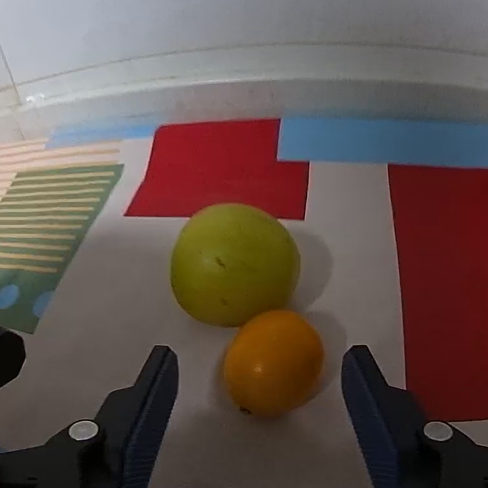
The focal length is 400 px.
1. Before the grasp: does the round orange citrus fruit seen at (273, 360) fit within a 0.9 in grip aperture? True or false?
false
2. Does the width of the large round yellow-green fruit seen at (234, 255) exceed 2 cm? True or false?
true
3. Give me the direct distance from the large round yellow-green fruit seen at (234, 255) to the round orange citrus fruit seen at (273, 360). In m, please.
approx. 0.038 m
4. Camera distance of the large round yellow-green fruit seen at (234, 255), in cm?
approx. 13.7 cm
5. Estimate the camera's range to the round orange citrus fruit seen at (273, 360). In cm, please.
approx. 12.4 cm
